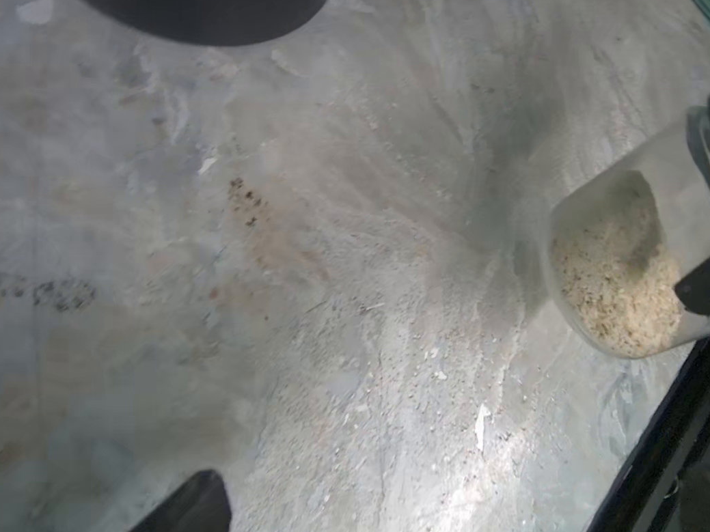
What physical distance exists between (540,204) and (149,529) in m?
0.29

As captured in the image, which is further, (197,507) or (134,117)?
(134,117)

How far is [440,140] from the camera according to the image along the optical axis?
31.0 cm

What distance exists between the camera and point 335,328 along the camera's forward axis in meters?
0.27

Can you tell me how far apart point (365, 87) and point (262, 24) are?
0.07 m

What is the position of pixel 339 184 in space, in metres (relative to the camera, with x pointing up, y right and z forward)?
(0.047, -0.008, 0.286)

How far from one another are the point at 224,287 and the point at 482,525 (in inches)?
7.14

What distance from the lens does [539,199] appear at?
0.32 meters

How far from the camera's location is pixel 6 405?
231 mm

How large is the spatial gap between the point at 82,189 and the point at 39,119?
4.0cm

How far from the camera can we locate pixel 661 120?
0.37 metres

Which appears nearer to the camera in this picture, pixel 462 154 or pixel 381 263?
pixel 381 263

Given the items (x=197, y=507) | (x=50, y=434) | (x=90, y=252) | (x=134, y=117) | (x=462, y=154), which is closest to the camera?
(x=197, y=507)

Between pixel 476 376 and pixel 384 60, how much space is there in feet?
0.69

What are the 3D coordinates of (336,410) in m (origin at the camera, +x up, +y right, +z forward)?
(-0.069, -0.007, 0.254)

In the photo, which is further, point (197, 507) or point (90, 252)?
point (90, 252)

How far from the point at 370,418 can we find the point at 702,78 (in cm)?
46.1

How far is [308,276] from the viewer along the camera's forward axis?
10.57 inches

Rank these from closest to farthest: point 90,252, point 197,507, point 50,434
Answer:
1. point 197,507
2. point 50,434
3. point 90,252

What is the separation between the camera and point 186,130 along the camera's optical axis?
10.87 inches

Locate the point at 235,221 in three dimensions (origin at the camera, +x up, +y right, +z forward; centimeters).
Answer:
(2.4, -6.2, 26.9)

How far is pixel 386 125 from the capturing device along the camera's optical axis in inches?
11.99

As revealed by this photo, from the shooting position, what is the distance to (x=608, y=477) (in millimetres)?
271
